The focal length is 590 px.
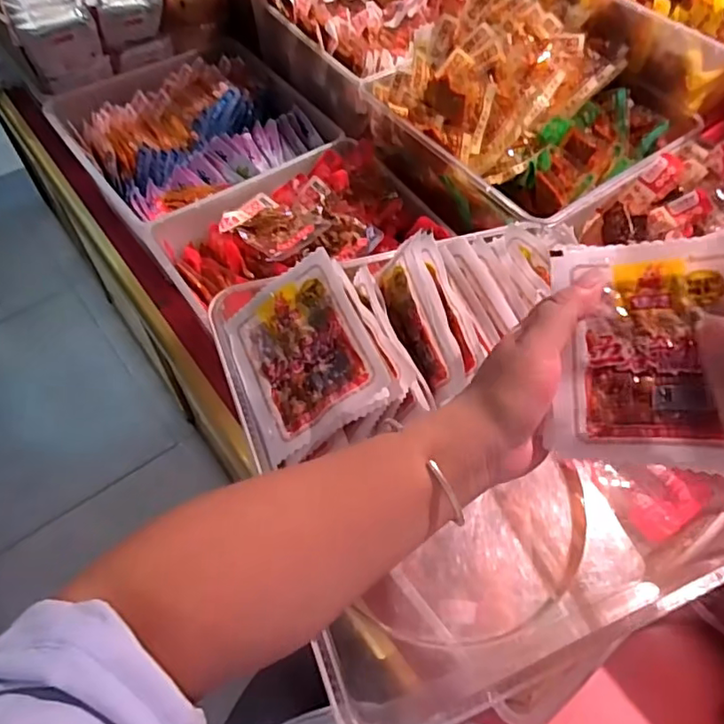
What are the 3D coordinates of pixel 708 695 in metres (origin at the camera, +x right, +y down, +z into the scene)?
(0.330, 0.317, 0.557)

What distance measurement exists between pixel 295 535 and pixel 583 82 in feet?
2.156

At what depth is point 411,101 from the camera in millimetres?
669

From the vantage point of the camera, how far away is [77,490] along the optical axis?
1.784 m

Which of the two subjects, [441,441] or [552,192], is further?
[552,192]

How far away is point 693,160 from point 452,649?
0.547 meters

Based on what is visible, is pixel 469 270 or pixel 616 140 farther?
pixel 616 140

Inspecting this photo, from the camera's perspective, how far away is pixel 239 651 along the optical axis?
0.261 meters

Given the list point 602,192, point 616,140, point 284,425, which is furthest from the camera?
point 616,140

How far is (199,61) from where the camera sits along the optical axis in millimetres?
845

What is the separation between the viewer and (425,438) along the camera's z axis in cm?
28.7

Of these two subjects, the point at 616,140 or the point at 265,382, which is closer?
the point at 265,382

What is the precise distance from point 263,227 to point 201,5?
0.378 metres

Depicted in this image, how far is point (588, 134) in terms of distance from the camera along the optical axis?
0.677 metres

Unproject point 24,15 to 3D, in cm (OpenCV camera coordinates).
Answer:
(-40.3, -41.4, 69.8)

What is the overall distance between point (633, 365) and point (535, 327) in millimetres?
55

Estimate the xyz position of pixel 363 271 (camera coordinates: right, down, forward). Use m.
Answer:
(0.001, -0.063, 0.409)

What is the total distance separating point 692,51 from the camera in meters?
0.654

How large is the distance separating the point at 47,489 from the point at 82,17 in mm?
1394

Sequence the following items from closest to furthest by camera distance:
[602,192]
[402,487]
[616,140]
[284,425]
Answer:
1. [402,487]
2. [284,425]
3. [602,192]
4. [616,140]

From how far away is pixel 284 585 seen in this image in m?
0.272

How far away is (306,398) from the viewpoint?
373 millimetres

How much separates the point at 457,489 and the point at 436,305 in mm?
142
